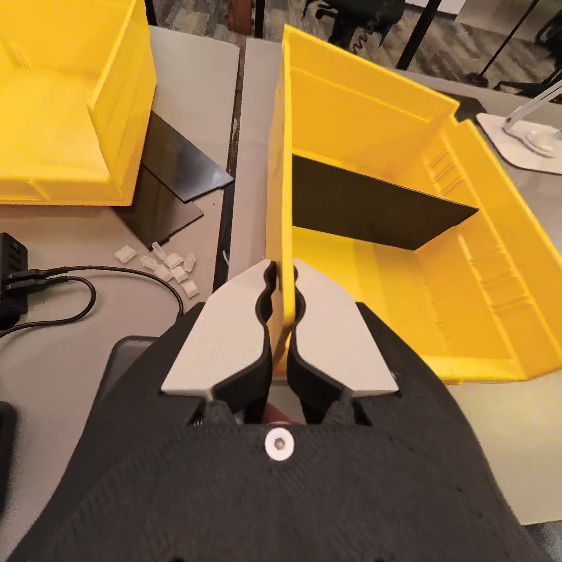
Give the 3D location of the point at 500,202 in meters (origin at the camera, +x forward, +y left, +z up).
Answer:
(0.211, -0.197, 0.070)

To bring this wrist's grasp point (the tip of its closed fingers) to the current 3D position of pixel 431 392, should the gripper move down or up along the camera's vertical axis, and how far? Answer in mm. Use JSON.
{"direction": "down", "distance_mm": 40}

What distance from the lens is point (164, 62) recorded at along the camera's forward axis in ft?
1.316

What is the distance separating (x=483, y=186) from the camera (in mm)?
228

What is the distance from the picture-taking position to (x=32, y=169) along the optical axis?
0.647 feet

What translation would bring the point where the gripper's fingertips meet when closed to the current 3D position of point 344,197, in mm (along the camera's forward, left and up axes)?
(68, -56, 64)

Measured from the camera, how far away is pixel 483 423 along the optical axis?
0.210m

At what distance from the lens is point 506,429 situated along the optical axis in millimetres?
211

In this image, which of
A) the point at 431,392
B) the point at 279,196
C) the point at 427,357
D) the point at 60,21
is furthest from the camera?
the point at 60,21

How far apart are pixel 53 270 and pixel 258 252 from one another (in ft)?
0.596

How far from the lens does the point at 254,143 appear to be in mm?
334

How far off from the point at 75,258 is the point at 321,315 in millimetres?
258

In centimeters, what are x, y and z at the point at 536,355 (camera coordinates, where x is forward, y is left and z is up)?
(17.4, -18.8, -5.5)

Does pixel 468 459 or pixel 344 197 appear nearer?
pixel 468 459

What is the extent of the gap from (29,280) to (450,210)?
37.3 cm

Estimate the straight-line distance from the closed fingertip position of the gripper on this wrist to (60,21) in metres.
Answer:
0.462

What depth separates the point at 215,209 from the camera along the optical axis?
0.283m

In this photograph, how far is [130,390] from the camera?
6.3 centimetres

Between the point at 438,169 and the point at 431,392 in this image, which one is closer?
the point at 431,392

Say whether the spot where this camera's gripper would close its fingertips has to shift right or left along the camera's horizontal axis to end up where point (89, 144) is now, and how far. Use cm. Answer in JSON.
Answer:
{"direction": "left", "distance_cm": 23.9}

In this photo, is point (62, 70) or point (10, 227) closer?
point (10, 227)

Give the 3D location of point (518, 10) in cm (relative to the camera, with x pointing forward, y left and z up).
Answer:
(346.1, -348.6, 396.7)

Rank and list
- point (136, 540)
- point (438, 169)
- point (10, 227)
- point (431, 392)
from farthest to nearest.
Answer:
point (438, 169) > point (10, 227) > point (431, 392) > point (136, 540)

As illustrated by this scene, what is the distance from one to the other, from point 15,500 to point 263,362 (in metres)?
0.216

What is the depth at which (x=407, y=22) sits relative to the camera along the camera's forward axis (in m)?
3.057

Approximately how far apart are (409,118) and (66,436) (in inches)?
17.32

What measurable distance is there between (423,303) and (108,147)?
1.085 ft
